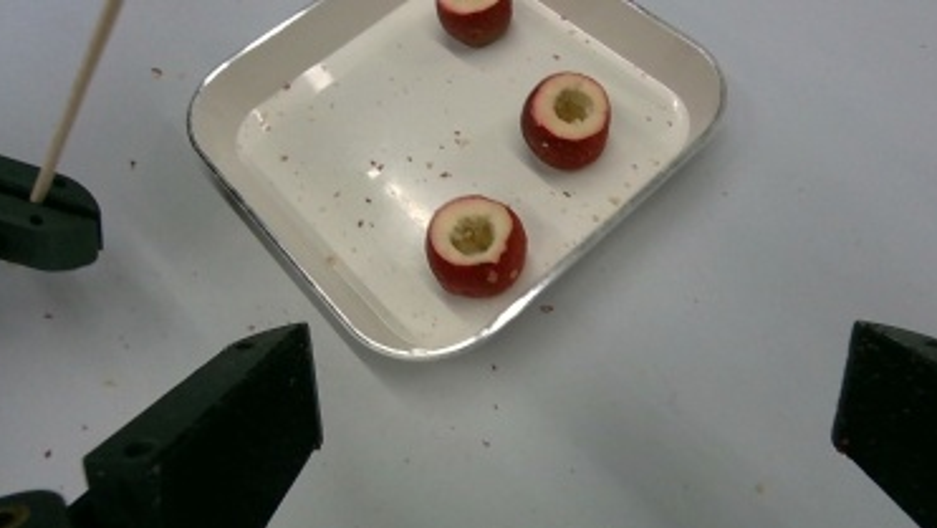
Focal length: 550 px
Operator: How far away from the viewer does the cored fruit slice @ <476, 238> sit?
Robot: The cored fruit slice @ <476, 238> sits about 16.6 centimeters away.
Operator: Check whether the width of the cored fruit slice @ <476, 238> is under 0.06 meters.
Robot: Yes
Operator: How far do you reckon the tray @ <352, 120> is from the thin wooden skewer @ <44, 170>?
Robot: Close to 9.4 centimeters.
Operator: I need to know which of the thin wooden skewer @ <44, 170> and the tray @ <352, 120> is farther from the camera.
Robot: That would be the tray.
